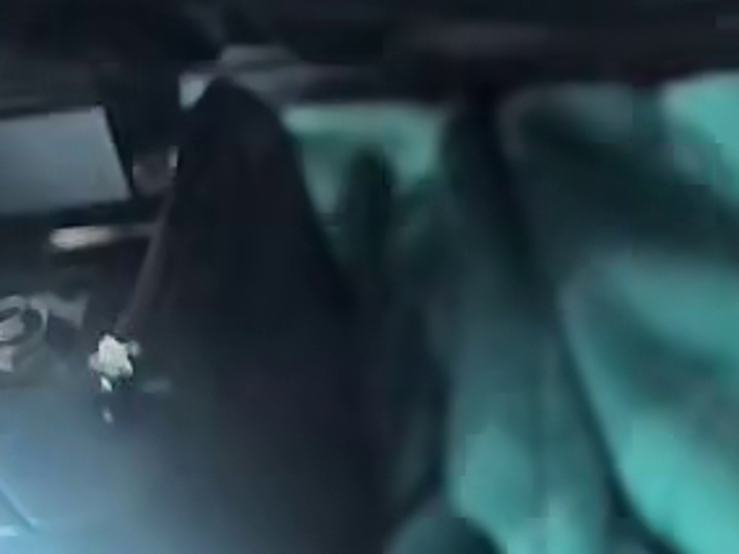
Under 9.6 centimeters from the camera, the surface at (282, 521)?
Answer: yes
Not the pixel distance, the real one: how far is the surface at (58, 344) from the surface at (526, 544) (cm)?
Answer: 5 centimeters
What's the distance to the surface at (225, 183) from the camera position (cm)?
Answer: 6 centimeters
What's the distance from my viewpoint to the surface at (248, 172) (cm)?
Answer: 7 centimeters
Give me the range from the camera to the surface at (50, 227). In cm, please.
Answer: 6 centimeters
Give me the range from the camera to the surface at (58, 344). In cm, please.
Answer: 6 centimeters
